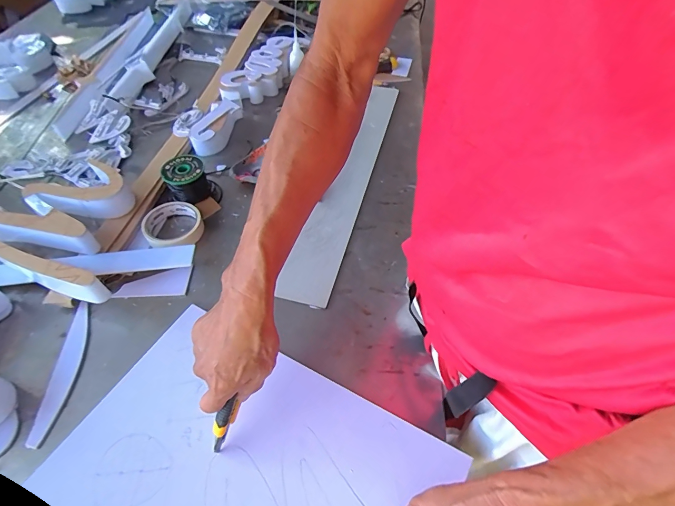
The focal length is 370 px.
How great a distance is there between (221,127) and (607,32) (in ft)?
2.271

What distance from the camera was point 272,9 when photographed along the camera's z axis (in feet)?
3.700

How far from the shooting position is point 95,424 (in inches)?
16.65

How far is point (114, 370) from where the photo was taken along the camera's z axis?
0.470 m

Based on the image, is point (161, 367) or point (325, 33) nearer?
point (325, 33)

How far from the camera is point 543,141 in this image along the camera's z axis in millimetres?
198

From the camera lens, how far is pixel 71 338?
48.3 centimetres

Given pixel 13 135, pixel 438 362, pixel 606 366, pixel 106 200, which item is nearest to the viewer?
pixel 606 366

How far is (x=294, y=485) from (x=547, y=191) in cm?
36.9

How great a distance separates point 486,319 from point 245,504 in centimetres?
30.4

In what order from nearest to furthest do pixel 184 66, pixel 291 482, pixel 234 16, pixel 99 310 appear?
1. pixel 291 482
2. pixel 99 310
3. pixel 184 66
4. pixel 234 16

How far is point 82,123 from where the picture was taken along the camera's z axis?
30.21 inches

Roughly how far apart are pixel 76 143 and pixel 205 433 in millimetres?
666

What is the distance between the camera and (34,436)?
16.36 inches

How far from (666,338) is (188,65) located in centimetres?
111.4

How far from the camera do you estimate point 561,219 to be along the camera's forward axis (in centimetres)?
20.3

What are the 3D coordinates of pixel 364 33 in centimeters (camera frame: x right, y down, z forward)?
(2.2, -18.1, 30.5)

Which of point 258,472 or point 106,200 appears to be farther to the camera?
point 106,200

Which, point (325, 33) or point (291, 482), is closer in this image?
point (325, 33)

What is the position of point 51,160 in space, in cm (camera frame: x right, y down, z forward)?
(-54.3, -17.7, 70.4)

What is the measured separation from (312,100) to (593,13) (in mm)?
232

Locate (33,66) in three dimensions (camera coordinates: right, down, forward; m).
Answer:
(-0.751, -0.463, 0.917)

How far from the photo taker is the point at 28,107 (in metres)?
0.839
